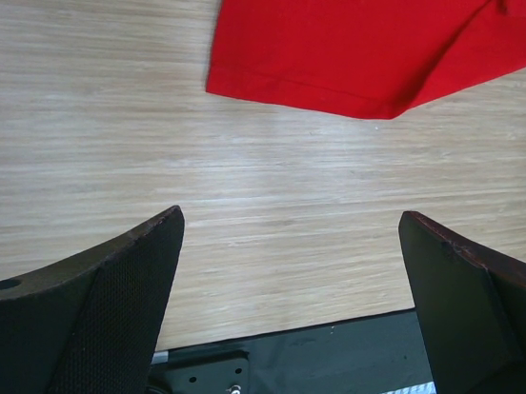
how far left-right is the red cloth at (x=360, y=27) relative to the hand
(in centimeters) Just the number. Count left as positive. -4.9
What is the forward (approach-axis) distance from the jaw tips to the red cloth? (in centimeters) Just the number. 18.2
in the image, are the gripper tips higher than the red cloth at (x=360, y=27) no
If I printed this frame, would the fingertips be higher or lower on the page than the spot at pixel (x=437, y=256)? higher
